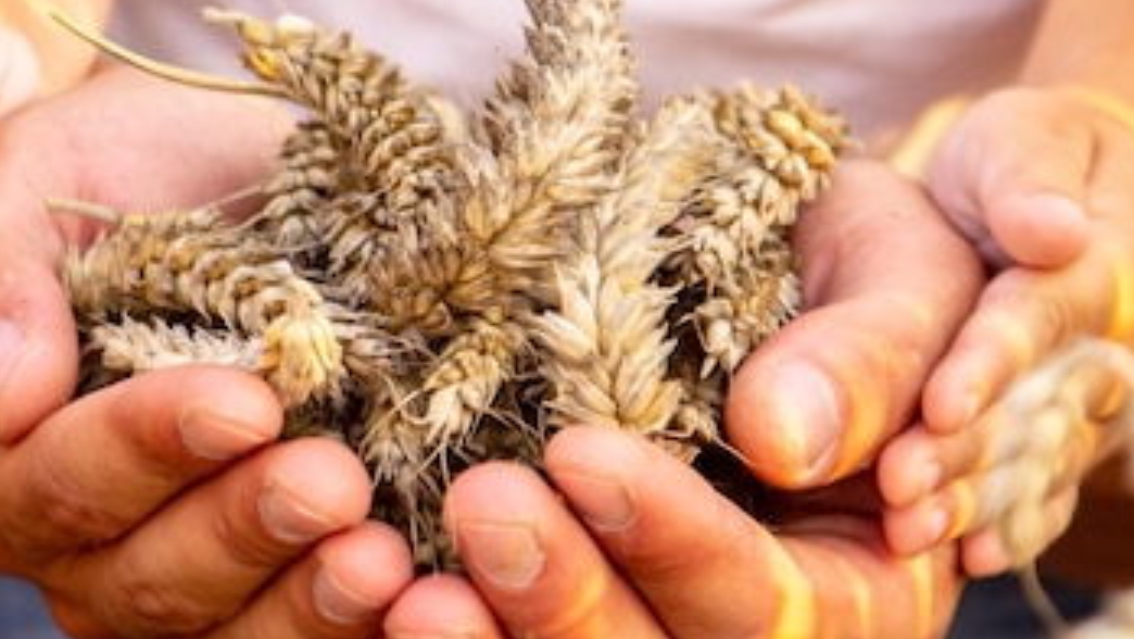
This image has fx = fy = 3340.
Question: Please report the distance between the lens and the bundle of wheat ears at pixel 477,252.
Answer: 0.674 m

